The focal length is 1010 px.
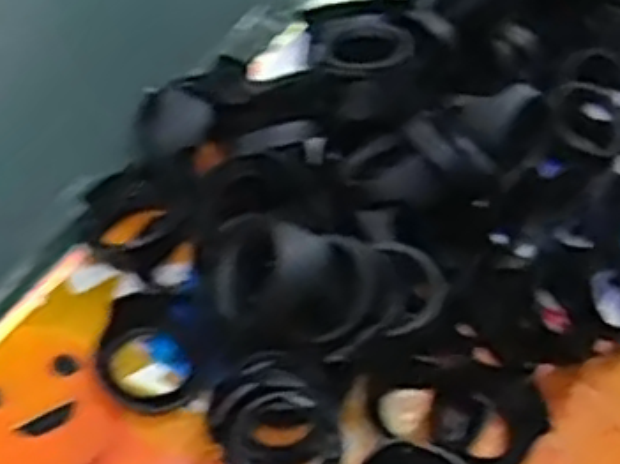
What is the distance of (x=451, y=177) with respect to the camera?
560 mm

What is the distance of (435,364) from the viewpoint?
563mm

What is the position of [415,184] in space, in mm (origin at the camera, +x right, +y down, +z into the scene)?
(58, -26, 557)

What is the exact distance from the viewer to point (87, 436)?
511 millimetres

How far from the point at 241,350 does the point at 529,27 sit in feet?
0.966

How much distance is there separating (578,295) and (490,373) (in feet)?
0.247

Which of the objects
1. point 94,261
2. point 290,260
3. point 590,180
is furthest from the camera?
point 590,180

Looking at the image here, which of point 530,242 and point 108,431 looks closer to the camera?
point 108,431

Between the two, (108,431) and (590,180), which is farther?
(590,180)

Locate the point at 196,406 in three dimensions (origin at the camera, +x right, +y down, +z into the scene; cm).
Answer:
(-6.0, 9.3, 52.8)

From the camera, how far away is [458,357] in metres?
0.559

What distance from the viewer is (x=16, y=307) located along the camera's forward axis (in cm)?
56.0

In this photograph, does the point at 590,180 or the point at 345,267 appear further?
the point at 590,180

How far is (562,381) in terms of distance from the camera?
1.898 ft

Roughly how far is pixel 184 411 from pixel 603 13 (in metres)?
0.412

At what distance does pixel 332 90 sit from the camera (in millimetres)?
592

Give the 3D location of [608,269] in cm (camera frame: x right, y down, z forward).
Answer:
(18.0, 2.3, 61.8)

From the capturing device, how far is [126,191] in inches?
23.28

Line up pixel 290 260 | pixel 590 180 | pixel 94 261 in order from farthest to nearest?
1. pixel 590 180
2. pixel 94 261
3. pixel 290 260

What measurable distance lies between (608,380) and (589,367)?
1.3 cm

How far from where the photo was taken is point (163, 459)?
0.508m

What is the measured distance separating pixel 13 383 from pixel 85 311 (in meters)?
0.058

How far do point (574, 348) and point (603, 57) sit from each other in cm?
22.6
